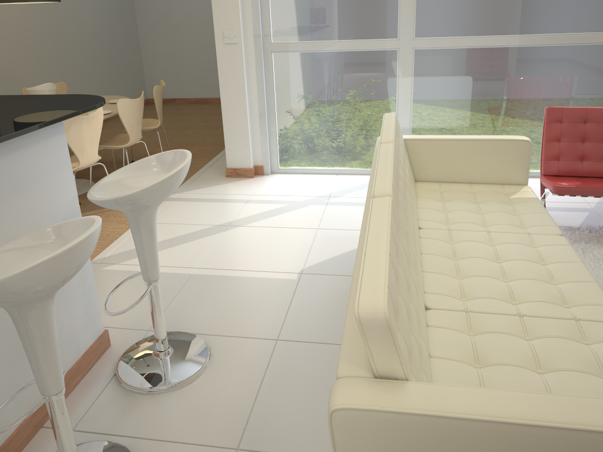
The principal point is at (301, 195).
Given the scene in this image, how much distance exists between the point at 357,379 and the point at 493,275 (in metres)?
1.27

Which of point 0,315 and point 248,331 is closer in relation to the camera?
point 0,315

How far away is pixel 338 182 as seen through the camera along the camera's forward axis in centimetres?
494

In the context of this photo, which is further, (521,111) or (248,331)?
(521,111)

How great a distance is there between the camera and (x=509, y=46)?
4504 millimetres

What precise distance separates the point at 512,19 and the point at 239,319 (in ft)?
11.3

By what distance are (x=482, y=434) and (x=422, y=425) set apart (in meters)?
0.13

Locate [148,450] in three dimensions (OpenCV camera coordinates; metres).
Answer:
(-0.59, 0.98, 2.01)

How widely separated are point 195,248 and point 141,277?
1.60 ft

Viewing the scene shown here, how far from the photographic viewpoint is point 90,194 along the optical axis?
2.12 m

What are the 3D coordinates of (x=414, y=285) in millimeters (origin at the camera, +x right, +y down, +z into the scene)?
(410, 325, 1884)

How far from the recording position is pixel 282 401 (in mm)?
2228

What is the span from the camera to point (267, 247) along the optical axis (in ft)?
12.0

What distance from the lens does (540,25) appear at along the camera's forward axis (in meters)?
4.41

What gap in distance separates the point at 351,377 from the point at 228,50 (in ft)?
13.2

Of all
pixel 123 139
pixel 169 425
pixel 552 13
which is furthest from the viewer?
pixel 123 139

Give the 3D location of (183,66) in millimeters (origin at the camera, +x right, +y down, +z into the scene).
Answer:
(-2097, -2283, 9261)

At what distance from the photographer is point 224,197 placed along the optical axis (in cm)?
467

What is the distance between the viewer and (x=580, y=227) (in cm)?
375

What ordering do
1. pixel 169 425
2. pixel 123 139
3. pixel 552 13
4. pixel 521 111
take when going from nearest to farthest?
pixel 169 425, pixel 552 13, pixel 521 111, pixel 123 139

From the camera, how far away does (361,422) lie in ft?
3.85

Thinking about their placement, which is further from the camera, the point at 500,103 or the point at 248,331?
the point at 500,103

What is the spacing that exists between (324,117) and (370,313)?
3.94 m
